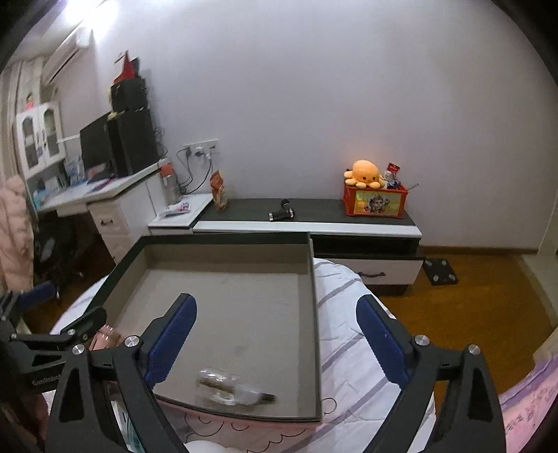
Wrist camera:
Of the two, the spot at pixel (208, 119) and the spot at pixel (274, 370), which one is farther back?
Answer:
Comparing the spot at pixel (274, 370) and the spot at pixel (208, 119), the more distant object is the spot at pixel (208, 119).
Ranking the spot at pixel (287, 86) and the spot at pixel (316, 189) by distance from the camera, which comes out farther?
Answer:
Measured from the camera, the farther of the spot at pixel (287, 86) and the spot at pixel (316, 189) is the spot at pixel (316, 189).
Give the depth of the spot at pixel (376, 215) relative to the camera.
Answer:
The range from the camera to the spot at pixel (376, 215) is 103.8cm.
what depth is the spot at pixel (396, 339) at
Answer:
The camera is separated from the spot at pixel (396, 339) by 6.8cm.
